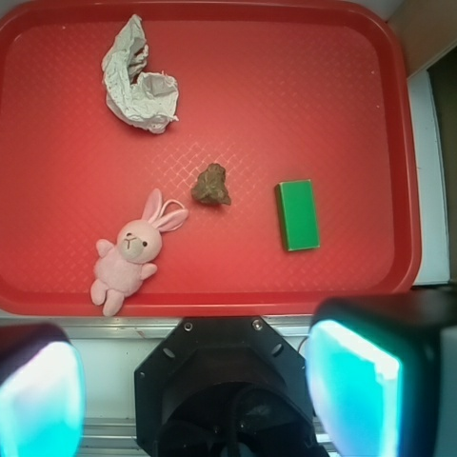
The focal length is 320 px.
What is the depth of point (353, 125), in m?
0.296
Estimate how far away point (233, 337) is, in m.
0.263
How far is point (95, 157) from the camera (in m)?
0.286
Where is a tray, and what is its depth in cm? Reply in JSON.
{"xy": [194, 295], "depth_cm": 27.9}
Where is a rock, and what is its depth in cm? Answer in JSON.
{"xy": [211, 185], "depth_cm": 25.9}
